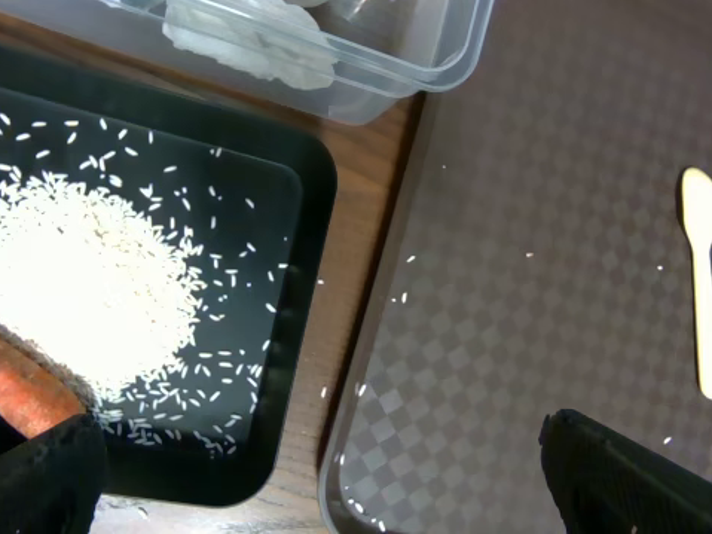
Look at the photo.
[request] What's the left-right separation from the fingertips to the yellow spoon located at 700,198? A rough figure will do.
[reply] Roughly 27 cm to the right.
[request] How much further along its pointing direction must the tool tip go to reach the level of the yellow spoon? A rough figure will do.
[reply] Something like 25 cm.
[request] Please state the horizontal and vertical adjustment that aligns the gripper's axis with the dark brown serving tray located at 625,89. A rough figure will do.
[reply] It's 21 cm to the right and 4 cm up in the gripper's frame.
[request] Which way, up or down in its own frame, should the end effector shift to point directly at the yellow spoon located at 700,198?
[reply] In the tool frame, pointing straight at the yellow spoon located at 700,198 requires the gripper to move down.
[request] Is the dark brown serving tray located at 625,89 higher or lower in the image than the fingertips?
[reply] In the image, the dark brown serving tray located at 625,89 appears higher than the fingertips.
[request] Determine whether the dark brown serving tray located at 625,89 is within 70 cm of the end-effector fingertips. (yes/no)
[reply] Yes
